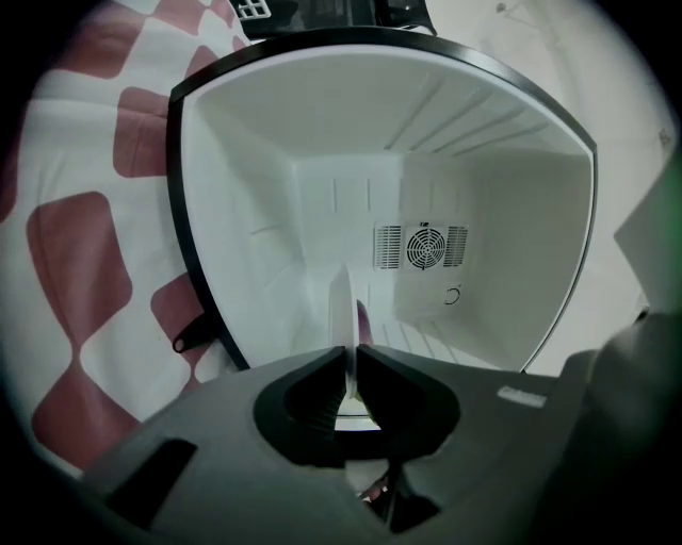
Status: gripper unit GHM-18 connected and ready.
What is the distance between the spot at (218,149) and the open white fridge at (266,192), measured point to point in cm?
It comes to 8.7 centimeters.

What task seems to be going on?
Putting an item into or taking it out of a mini fridge.

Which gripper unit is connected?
The connected gripper unit is GHM-18.

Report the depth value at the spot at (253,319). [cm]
Depth: 15.0 centimeters.

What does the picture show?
A gripper holds a thin, pale object in front of an open, empty-looking white compartment with a round vent at the back, beside a red and white checkered cloth.

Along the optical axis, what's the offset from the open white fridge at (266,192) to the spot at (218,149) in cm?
Depth difference is -8.7 centimeters.

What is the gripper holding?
It is holding a thin, whitish, upright object between its black fingers.

